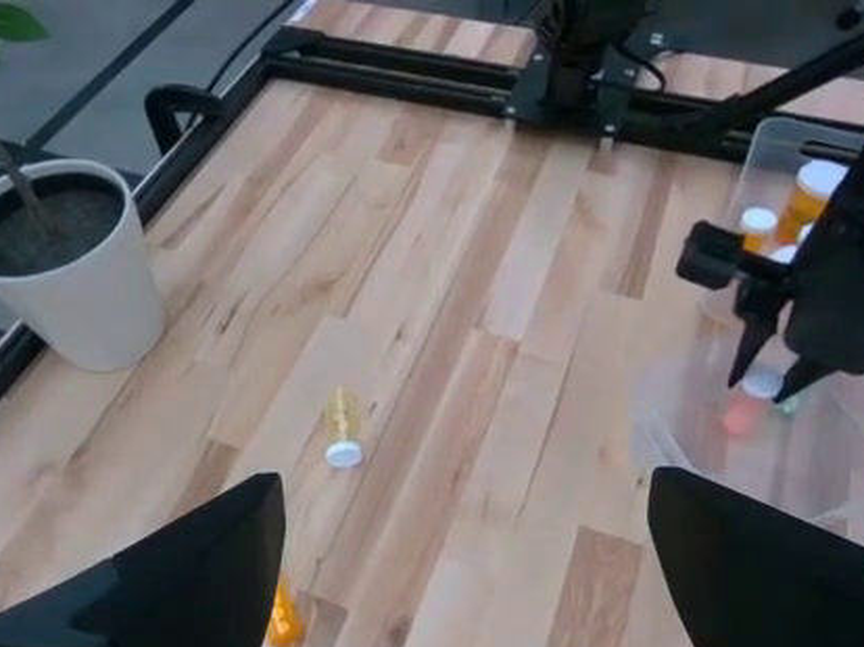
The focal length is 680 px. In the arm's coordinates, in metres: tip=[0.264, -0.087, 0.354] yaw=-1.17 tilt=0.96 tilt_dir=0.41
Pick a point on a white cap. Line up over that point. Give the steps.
White cap: pixel (345, 451)
Spot straight below the gripper: below the image
Offset right in the image ≈ -0.061 m
Offset up in the image ≈ 0.208 m
Image right, in the arm's axes = (cos(yaw), sin(yaw)) = (cos(-1.17), sin(-1.17)) = (0.390, -0.921)
Image up, in the arm's axes = (-sin(yaw), cos(yaw)) = (0.921, 0.390)
Move = offset right × image right + offset up × image up = -0.061 × (0.390, -0.921) + 0.208 × (0.921, 0.390) = (0.168, 0.137) m
New position = tip + move = (0.264, -0.087) + (0.168, 0.137) = (0.432, 0.050) m
Length of the move = √(0.168² + 0.137²) = 0.217 m
Lined up to begin with (within 0.02 m)? 0.217 ≥ 0.02, so no
